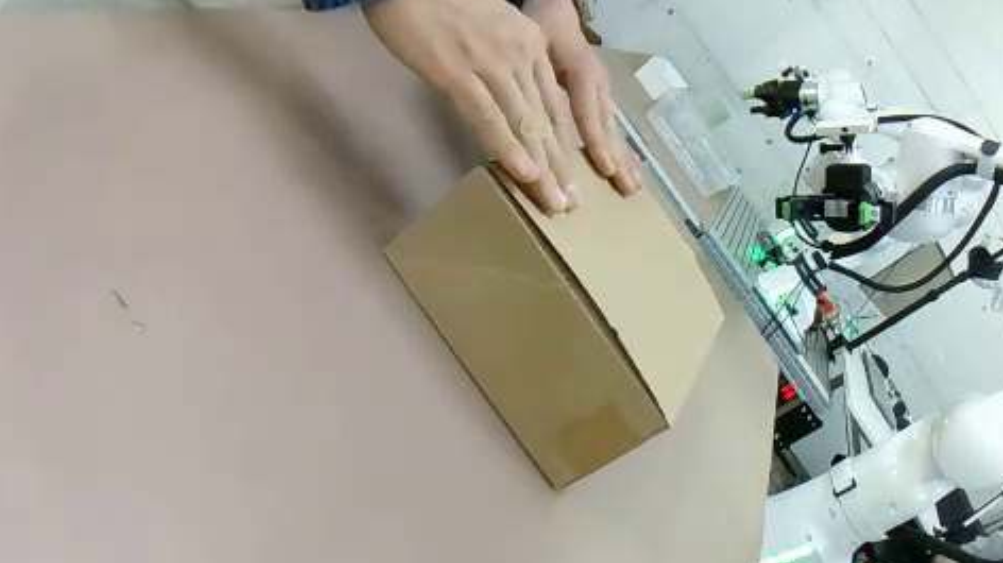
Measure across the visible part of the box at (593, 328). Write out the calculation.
Real size ≈ 17.3 cm
Endpoints: (478, 170), (665, 426)
Size in pixels = √((665 - 478)² + (426 - 170)²) = 317 px
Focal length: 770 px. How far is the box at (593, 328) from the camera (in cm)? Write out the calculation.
Distance from the camera = focal length × real size / size in pixels = 770 × 17.3 / 317 = 42.0 cm
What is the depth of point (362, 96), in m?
0.513
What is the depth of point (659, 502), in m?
0.572
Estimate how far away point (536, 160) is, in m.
0.406
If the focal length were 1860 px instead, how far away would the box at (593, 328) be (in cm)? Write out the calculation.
Distance from the camera = focal length × real size / size in pixels = 1860 × 17.3 / 317 = 101.5 cm
